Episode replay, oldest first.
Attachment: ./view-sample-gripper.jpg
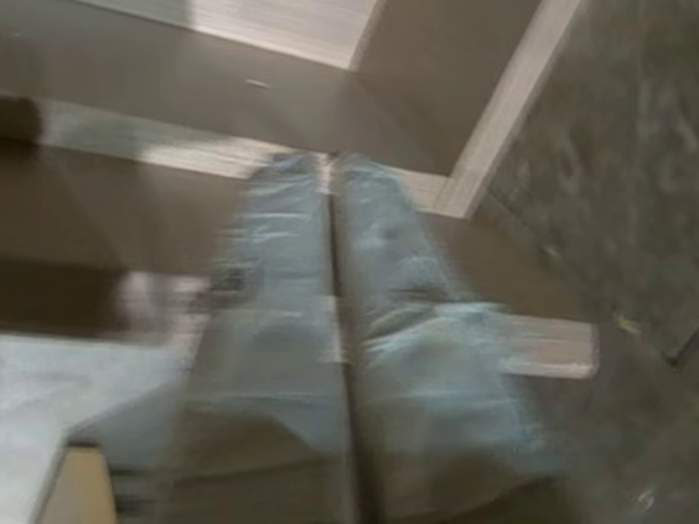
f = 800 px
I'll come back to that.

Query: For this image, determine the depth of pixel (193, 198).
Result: Approx. 30.7cm
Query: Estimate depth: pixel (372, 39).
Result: Approx. 44.7cm
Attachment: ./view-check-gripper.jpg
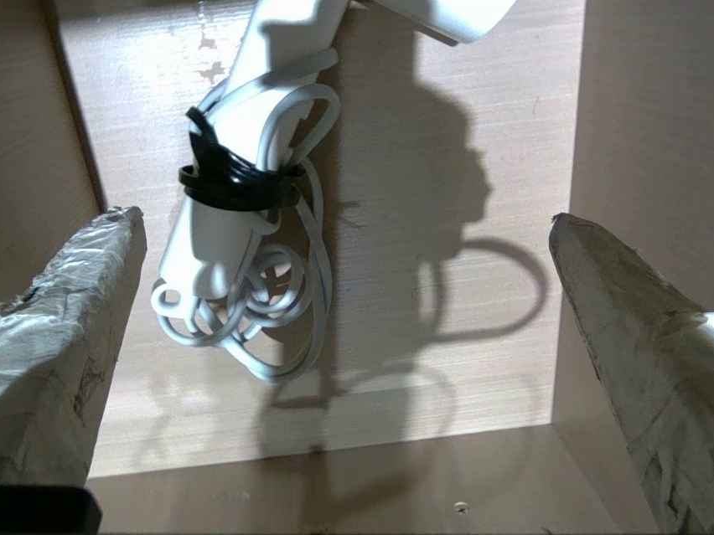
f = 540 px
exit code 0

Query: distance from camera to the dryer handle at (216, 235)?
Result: Approx. 22.6cm
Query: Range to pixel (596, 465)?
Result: Approx. 32.7cm
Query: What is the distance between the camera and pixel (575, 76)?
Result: Approx. 28.6cm
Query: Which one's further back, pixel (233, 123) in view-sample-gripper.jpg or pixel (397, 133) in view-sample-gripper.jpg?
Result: Pixel (397, 133) in view-sample-gripper.jpg
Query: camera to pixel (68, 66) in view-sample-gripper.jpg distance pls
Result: Approx. 31.0cm
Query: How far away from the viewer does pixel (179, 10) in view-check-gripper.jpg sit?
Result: Approx. 24.2cm
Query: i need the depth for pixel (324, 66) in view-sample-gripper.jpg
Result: Approx. 44.3cm
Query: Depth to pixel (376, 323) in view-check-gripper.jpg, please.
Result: Approx. 32.7cm
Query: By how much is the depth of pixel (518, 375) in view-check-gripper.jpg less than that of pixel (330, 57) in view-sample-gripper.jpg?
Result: 9.2cm
